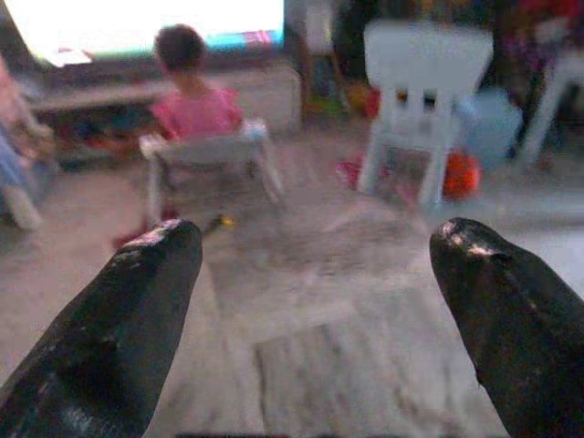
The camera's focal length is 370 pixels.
Quick sanity check: pixel (232, 338) more than 20 inches out from the camera? Yes or no? -> Yes.
For pixel (211, 367) and pixel (512, 351), whose distance to the camera is larger? -> pixel (211, 367)
Is pixel (276, 418) more in the foreground than pixel (245, 340)? Yes or no? -> Yes.
In terms of distance to the camera, which is greater: pixel (123, 307) or pixel (296, 300)? -> pixel (296, 300)
If I drew a straight line from pixel (276, 418) to pixel (296, 300), how long would it be in inches? Number only. -> 13
